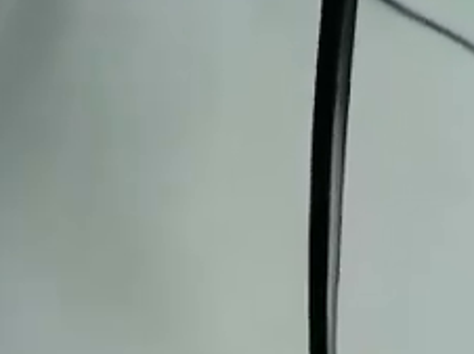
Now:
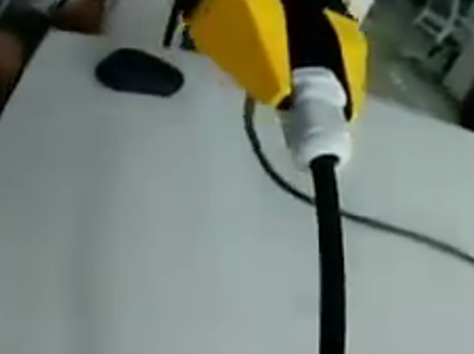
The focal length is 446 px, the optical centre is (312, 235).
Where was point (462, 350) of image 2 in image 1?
[465, 131]
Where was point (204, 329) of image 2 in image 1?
[181, 48]
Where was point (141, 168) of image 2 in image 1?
out of view
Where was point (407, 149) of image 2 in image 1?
out of view
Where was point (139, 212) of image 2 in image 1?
out of view
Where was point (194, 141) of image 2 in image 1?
out of view
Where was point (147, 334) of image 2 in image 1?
[118, 46]
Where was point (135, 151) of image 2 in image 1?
out of view
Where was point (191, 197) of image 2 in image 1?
out of view
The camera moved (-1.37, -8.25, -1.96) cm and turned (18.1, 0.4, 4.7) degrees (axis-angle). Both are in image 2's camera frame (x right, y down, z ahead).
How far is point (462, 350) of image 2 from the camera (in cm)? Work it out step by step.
In image 1: (465, 131)
Lens distortion: too large to triangulate
Estimated depth ≈ 35.3 cm
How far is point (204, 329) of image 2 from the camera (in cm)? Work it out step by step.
In image 1: (181, 48)
Lens distortion: too large to triangulate
Estimated depth ≈ 26.8 cm
